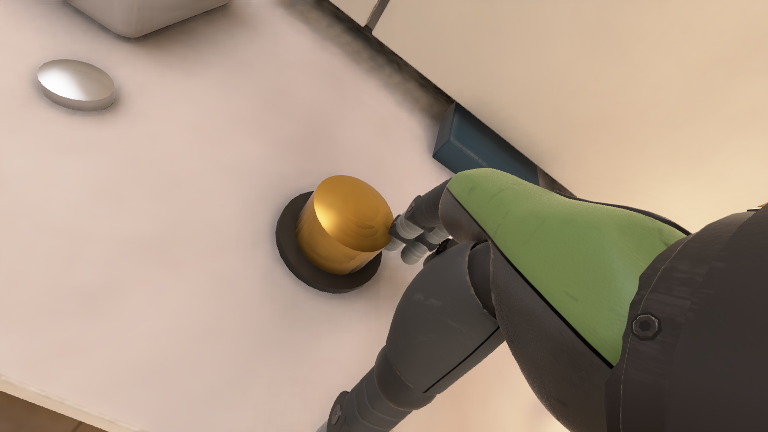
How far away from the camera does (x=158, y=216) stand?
17.8 cm

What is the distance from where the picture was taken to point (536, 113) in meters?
0.369

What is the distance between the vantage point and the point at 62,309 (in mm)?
138

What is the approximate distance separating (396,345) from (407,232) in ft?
0.319

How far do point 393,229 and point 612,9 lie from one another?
289 millimetres

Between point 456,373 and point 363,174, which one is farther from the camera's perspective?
point 363,174

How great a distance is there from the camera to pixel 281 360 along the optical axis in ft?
0.568

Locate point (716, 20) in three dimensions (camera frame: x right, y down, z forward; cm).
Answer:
(28.2, -16.6, 28.2)

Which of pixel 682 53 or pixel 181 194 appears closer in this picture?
pixel 181 194

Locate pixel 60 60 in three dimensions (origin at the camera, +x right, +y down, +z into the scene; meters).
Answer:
(-0.182, -0.087, 0.187)

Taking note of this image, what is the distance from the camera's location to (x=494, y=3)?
310mm

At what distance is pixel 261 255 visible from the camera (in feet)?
0.650

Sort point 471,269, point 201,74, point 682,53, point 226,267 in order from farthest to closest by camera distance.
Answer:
point 682,53, point 201,74, point 226,267, point 471,269

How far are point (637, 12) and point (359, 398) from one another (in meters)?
0.377

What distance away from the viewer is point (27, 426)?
0.691m

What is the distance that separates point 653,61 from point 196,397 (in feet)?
1.432

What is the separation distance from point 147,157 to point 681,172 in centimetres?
50.7

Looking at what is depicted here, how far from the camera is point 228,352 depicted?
162mm

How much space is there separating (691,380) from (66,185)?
0.230m

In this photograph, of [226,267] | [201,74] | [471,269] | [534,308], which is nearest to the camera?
[534,308]

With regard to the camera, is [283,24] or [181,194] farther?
[283,24]

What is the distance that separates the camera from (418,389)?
98 mm

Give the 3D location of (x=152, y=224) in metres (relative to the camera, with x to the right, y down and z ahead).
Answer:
(-0.122, 0.004, 0.175)
